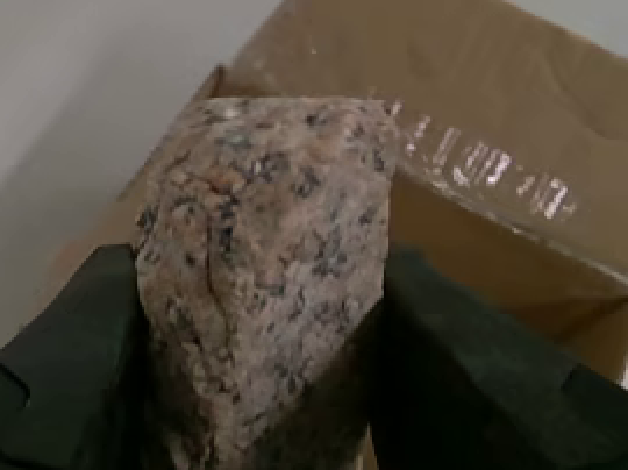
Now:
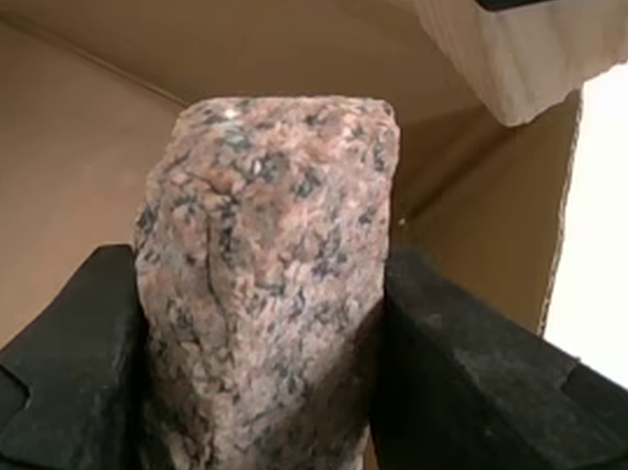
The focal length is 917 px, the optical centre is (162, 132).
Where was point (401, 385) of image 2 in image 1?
on the gripper
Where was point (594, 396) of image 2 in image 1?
on the gripper
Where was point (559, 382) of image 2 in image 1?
on the gripper
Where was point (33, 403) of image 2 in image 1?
on the gripper
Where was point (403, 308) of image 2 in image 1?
on the gripper
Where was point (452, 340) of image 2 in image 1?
on the gripper
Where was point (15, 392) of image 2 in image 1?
on the gripper
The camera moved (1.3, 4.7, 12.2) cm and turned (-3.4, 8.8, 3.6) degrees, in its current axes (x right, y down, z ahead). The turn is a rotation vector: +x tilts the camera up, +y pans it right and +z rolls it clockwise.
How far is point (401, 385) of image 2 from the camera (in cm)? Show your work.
Same point in image 1: it moves with the camera, so can't triangulate
Depth ~ 8.6 cm
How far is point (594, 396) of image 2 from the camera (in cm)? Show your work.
Same point in image 1: it moves with the camera, so can't triangulate
Depth ~ 6.8 cm
